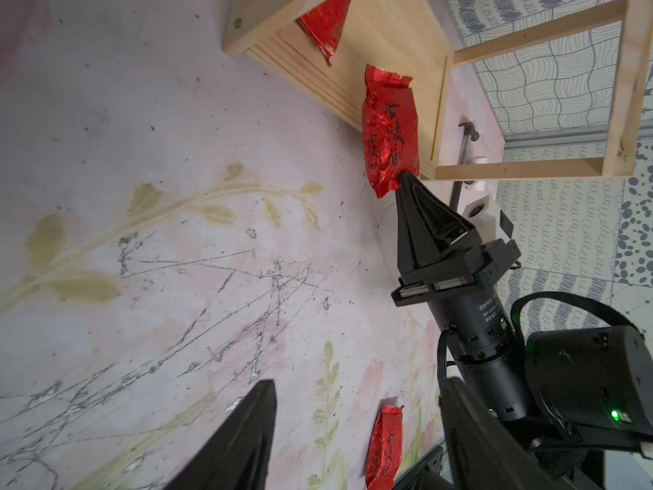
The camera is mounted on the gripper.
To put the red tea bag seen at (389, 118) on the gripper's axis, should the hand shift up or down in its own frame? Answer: up
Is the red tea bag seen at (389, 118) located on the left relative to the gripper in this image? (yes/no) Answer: no
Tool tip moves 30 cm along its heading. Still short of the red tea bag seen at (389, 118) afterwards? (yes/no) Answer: no
